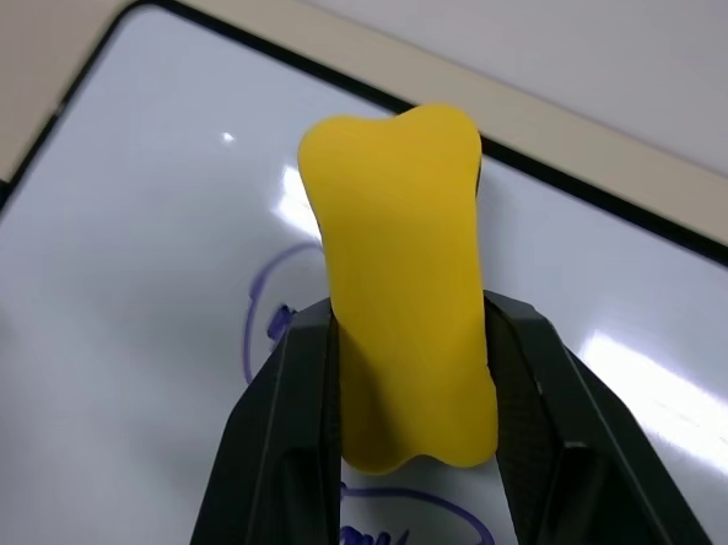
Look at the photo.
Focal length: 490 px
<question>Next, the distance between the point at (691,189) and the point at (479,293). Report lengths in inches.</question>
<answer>About 2.4 inches apart.</answer>
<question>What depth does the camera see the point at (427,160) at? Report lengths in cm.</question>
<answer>Looks like 8.8 centimeters.</answer>
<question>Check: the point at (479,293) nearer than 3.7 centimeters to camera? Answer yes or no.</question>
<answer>no</answer>
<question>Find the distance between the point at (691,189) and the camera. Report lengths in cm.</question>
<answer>Approximately 10.8 centimeters.</answer>
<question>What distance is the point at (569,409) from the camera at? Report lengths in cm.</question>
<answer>It's 6.5 centimeters away.</answer>
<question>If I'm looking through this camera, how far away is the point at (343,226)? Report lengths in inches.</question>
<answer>Its depth is about 3.4 inches.</answer>
